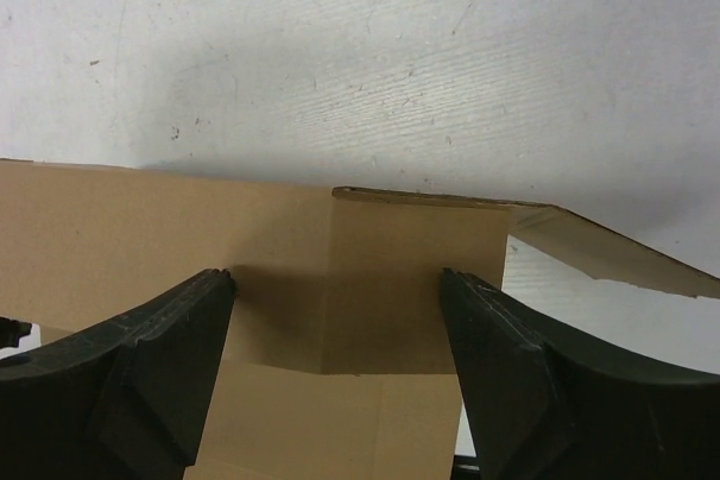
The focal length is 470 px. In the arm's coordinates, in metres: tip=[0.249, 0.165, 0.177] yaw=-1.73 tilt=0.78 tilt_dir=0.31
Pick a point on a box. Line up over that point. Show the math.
Box: at (69, 246)
Spot straight below the gripper: (328, 256)
Error right in the picture ≈ -0.100 m
Error up in the picture ≈ -0.006 m (measured in the arm's xy plane; from this camera angle, the point appears above the landing spot)
Picture right, in the arm's axes = (cos(yaw), sin(yaw)) = (cos(-1.73), sin(-1.73)) = (-0.159, -0.987)
Picture up, in the arm's axes = (-sin(yaw), cos(yaw)) = (0.987, -0.159)
Move = error right * picture right + error up * picture up = -0.100 * (-0.159, -0.987) + (-0.006) * (0.987, -0.159) = (0.010, 0.100) m
New position = tip + move = (0.249, 0.165) + (0.010, 0.100) = (0.259, 0.265) m
Length of the move = sqrt(0.010^2 + 0.100^2) = 0.100 m
Lined up before moving (within 0.02 m)? 0.100 >= 0.02, so no
